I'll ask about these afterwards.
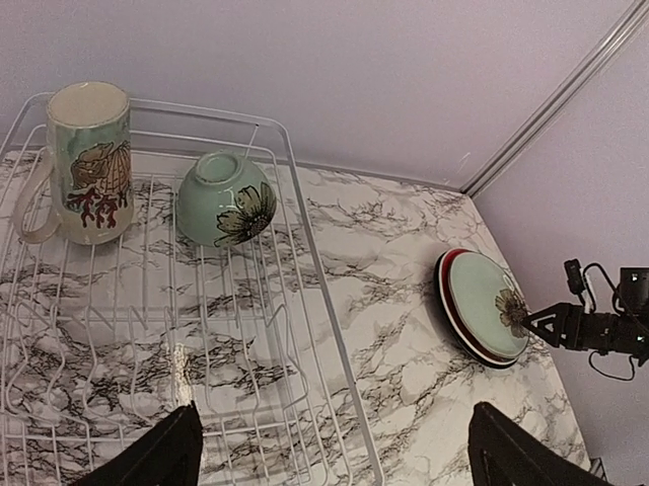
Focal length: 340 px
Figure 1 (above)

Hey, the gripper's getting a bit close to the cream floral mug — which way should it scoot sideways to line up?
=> left
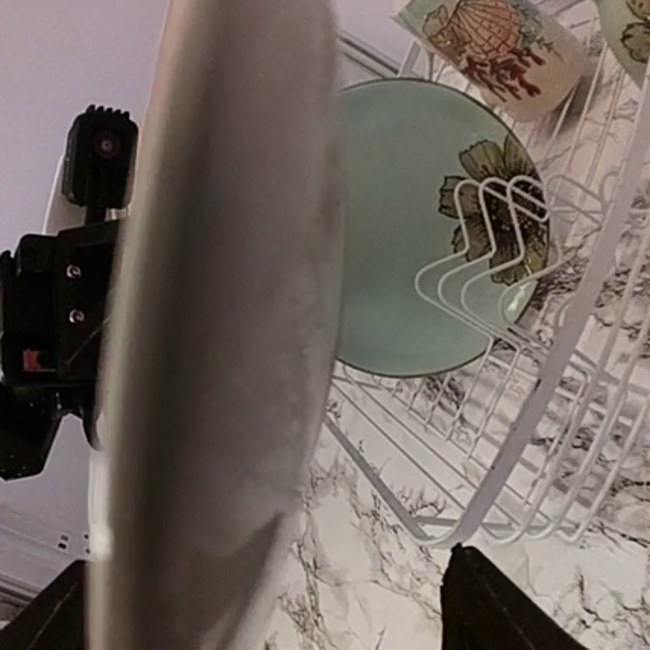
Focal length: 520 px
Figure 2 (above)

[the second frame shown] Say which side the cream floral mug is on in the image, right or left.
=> right
